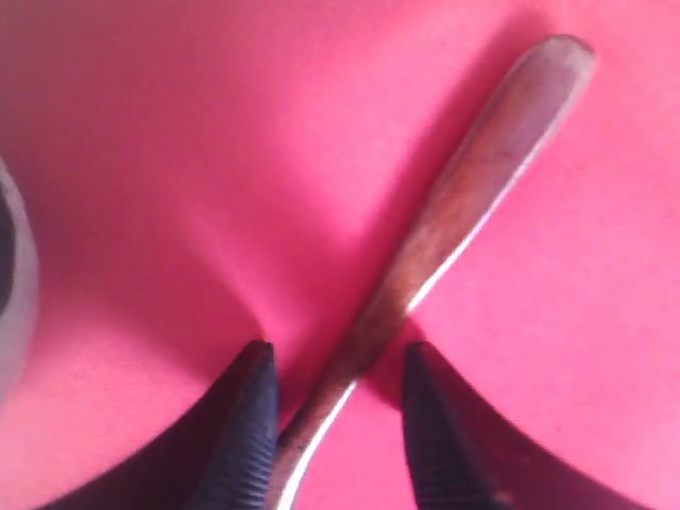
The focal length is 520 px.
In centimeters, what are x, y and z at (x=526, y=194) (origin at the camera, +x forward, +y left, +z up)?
(11.2, -4.0, 0.8)

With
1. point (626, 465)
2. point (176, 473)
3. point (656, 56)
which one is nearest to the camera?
point (176, 473)

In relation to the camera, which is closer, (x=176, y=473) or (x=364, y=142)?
(x=176, y=473)

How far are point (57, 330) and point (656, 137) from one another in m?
0.138

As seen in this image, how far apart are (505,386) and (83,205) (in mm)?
103

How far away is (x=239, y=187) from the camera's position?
0.372ft

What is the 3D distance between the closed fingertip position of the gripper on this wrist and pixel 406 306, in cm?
2.3

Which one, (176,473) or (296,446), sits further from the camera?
(296,446)

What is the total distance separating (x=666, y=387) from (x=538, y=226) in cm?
4.9

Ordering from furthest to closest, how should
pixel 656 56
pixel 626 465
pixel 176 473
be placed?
pixel 626 465 → pixel 656 56 → pixel 176 473

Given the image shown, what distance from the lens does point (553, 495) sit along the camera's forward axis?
0.208 ft

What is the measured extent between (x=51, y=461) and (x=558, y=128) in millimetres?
141

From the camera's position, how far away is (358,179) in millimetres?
112

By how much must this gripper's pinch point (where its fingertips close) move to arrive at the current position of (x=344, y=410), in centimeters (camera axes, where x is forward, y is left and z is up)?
(0.5, 0.0, -0.8)

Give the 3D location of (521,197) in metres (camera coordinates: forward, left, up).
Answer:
(0.112, -0.039, 0.008)

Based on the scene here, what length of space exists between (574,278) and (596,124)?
0.109 ft

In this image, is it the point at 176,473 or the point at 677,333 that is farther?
the point at 677,333

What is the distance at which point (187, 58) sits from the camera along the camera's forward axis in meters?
0.108

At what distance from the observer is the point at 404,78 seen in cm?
10.8

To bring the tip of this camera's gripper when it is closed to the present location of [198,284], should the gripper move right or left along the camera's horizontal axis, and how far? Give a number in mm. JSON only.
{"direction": "left", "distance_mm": 33}

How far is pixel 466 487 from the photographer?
65 millimetres

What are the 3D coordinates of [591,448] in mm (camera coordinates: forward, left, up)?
(125, -60, -51)

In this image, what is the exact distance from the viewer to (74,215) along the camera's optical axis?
11.6cm

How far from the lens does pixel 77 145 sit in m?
0.113

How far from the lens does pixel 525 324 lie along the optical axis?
0.119 metres

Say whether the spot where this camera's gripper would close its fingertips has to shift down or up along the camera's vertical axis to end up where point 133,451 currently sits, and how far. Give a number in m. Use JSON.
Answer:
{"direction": "down", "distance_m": 0.019}

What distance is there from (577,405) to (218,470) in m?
0.089
